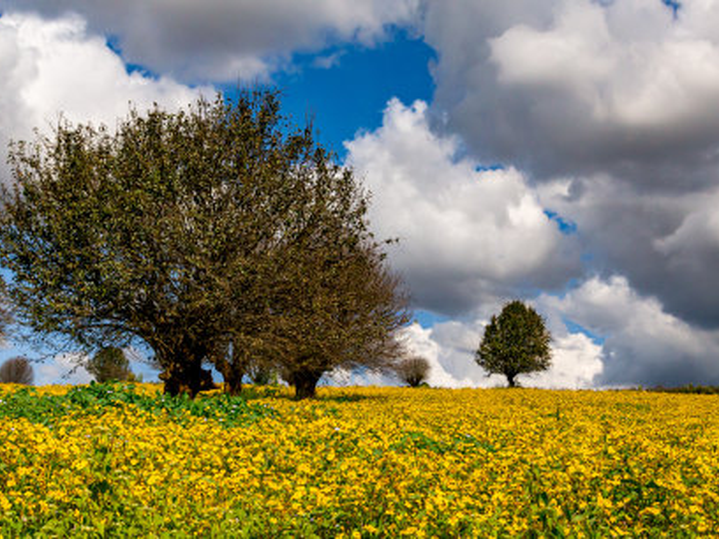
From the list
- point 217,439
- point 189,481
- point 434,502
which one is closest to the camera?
point 434,502

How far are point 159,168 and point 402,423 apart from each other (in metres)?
12.2

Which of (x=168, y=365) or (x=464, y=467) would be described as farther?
(x=168, y=365)

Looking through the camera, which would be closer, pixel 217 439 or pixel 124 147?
pixel 217 439

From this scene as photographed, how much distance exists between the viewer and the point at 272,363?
2779 centimetres

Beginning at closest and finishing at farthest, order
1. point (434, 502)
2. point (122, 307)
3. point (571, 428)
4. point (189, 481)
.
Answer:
point (434, 502), point (189, 481), point (571, 428), point (122, 307)

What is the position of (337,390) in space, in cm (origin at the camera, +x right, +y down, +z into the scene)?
(-130, 734, 4265)

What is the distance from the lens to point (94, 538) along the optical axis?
792 cm

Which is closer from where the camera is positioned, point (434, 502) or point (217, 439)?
point (434, 502)

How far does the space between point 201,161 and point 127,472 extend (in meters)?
15.1

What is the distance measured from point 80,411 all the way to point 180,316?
6.37 metres

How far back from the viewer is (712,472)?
405 inches

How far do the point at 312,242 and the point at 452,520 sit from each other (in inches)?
759

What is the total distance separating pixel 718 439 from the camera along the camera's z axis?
14.2m

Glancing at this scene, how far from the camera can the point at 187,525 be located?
8.09m

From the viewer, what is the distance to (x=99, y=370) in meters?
60.0

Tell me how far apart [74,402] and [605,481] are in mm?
13575

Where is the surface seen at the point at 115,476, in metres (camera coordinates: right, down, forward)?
(-3.18, 2.72, 9.49)

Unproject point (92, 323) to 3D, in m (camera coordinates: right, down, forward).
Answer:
(-8.62, 1.75, 23.60)

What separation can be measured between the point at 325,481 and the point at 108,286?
1448cm

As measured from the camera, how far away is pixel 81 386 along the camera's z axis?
65.8ft

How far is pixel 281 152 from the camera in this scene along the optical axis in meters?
25.9

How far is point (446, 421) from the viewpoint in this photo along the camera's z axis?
1785cm
